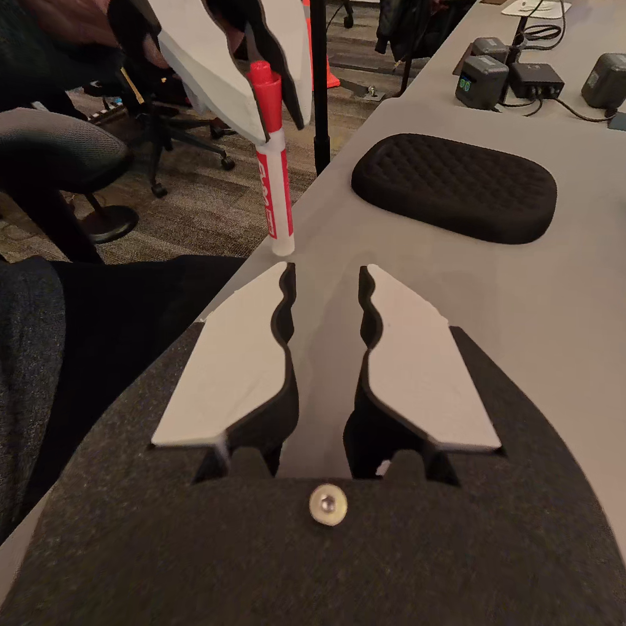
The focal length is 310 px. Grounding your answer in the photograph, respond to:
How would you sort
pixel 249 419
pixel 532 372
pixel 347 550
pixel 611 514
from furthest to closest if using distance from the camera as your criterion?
1. pixel 532 372
2. pixel 611 514
3. pixel 249 419
4. pixel 347 550

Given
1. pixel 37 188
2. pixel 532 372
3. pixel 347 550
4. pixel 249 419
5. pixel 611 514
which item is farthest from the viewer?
pixel 37 188

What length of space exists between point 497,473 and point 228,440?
0.052 m

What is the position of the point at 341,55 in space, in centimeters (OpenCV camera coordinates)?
(27.5, -242.3, 270.5)

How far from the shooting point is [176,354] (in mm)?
83

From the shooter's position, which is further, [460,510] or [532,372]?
[532,372]

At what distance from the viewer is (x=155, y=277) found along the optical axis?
30.3 cm

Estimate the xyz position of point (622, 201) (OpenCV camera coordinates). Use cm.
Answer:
(29.2, -10.6, 26.9)

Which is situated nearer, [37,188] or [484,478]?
[484,478]

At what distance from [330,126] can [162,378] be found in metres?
2.224

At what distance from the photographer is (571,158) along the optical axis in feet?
1.030

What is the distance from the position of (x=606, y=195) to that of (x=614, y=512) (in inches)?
11.15

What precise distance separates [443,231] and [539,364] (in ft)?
0.424

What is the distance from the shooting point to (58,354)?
0.233 meters

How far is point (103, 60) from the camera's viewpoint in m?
0.227

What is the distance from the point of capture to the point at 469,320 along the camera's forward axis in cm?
20.8

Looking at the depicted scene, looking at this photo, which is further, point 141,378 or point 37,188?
point 37,188

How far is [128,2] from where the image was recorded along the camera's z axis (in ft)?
0.385

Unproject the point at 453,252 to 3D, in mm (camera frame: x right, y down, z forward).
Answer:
(116, -51, 245)

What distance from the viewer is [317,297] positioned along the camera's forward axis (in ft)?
0.742

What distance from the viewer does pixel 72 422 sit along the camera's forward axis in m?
0.217

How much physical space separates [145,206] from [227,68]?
1.636 metres

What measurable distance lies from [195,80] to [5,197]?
7.172 ft
